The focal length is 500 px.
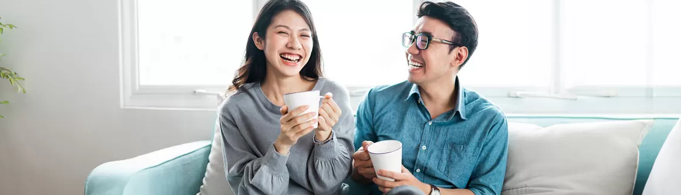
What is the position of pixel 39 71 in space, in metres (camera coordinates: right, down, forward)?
(-1.61, -0.14, 2.73)

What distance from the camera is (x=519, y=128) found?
1.54m

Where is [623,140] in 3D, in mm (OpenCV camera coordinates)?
(791, 119, 1375)

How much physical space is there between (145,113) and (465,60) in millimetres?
1742

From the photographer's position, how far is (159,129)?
2573 millimetres

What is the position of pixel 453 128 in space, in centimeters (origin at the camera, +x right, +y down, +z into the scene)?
(34, 9, 147)

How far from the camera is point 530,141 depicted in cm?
146

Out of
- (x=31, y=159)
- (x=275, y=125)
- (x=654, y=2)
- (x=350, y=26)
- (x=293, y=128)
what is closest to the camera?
(x=293, y=128)

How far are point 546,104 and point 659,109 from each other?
0.42 meters

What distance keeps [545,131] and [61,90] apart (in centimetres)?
244

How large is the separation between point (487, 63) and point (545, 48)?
25 cm

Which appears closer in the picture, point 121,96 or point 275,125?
point 275,125

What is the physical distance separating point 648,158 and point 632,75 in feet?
2.09

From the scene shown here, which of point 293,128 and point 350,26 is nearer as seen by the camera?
point 293,128

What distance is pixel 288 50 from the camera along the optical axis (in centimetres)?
138

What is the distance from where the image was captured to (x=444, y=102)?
1555mm

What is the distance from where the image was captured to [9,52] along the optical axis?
276cm

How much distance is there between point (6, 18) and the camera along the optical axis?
274 cm

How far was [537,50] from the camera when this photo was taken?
2127 millimetres

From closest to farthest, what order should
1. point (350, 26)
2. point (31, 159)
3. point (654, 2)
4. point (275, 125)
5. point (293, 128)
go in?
point (293, 128) < point (275, 125) < point (654, 2) < point (350, 26) < point (31, 159)

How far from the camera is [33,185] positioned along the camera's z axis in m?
2.85

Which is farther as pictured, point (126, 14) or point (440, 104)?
point (126, 14)

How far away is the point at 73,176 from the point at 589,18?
2.68 m
